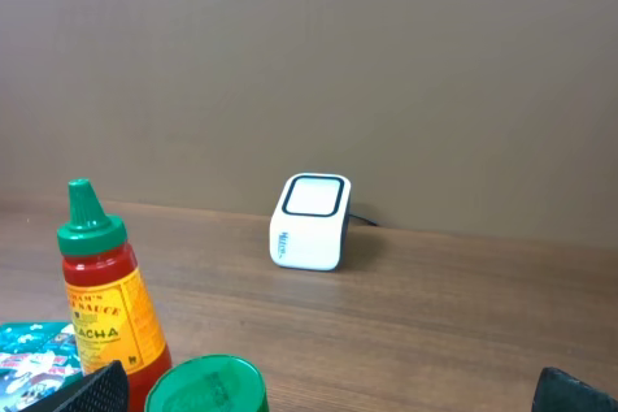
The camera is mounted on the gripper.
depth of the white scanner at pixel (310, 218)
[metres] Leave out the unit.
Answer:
0.516
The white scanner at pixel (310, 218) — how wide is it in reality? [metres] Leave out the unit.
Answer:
0.094
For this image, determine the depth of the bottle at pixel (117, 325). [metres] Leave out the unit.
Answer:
0.281
